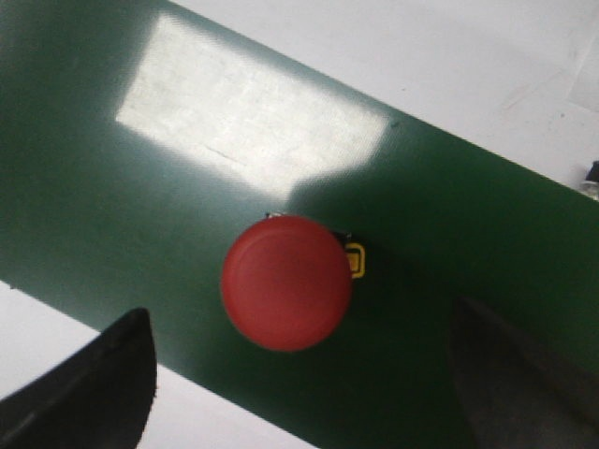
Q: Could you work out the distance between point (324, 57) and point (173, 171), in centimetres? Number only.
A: 11.6
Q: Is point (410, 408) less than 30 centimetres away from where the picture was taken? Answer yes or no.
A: yes
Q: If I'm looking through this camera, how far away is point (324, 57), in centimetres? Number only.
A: 26.7
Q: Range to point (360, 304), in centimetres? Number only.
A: 20.4
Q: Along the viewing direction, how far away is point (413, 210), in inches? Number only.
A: 7.9
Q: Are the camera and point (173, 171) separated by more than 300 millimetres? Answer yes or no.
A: no
